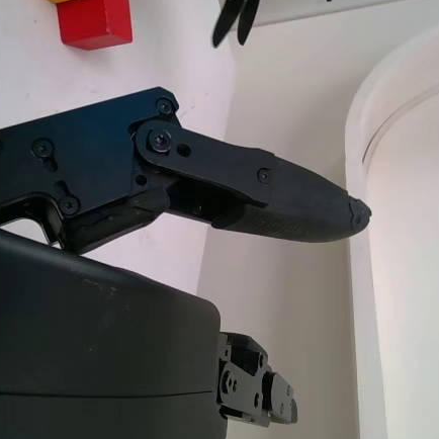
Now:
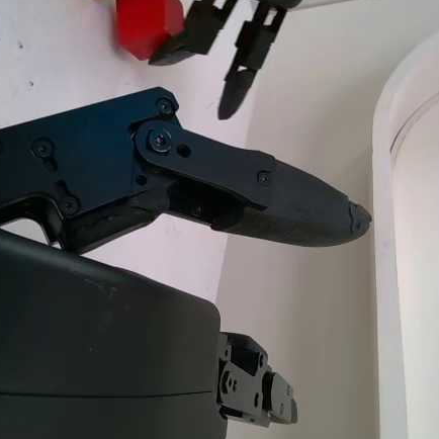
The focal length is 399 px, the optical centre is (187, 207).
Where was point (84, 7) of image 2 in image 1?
[46, 15]
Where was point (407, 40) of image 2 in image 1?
[375, 52]
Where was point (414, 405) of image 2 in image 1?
[395, 409]
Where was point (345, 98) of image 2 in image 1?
[318, 108]
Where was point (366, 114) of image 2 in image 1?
[339, 123]
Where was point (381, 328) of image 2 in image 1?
[359, 332]
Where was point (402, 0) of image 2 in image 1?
[369, 14]
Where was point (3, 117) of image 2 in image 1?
out of view
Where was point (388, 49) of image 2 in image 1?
[358, 60]
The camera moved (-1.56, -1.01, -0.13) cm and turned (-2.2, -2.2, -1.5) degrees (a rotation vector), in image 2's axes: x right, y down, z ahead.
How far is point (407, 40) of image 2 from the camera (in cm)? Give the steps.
Match in image 1: (375, 52)
Lens distortion: small
Without the rotation = (375, 52) rotated by (2.2, 2.2, 1.5) degrees = (402, 36)
Shift in x = 402 - 407 = -5 px, too small to triangulate
Estimated depth ~ 105.1 cm
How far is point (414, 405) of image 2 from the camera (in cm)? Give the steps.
Match in image 1: (395, 409)
Lens distortion: small
Without the rotation = (395, 409) rotated by (2.2, 2.2, 1.5) degrees = (405, 400)
Shift in x = 405 - 414 = -9 px, too small to triangulate
Estimated depth ~ 70.2 cm
